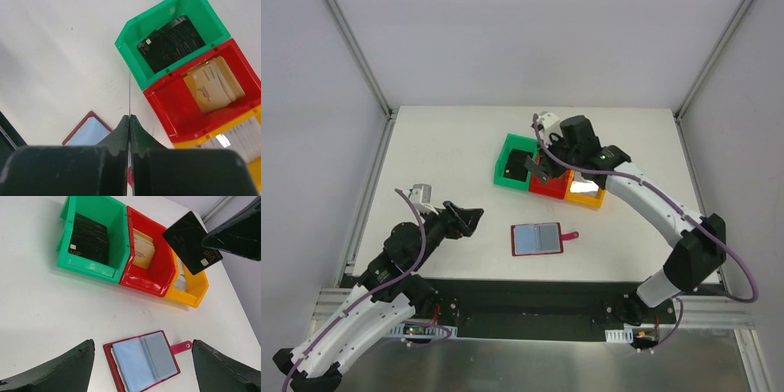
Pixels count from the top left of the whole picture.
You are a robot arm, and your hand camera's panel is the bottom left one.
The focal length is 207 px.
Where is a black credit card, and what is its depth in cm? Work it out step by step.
Location: (192, 235)
Endpoints: (176, 222), (207, 267)
Size in pixels = √((207 - 176)² + (267 - 222)²) = 55 px
True size ≈ 8.1 cm
Depth = focal length · true size / size in pixels = 207 · 8.1 / 55 = 30.5 cm
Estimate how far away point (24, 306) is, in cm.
31.5
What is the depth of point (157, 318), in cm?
48.5
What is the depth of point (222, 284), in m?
0.77
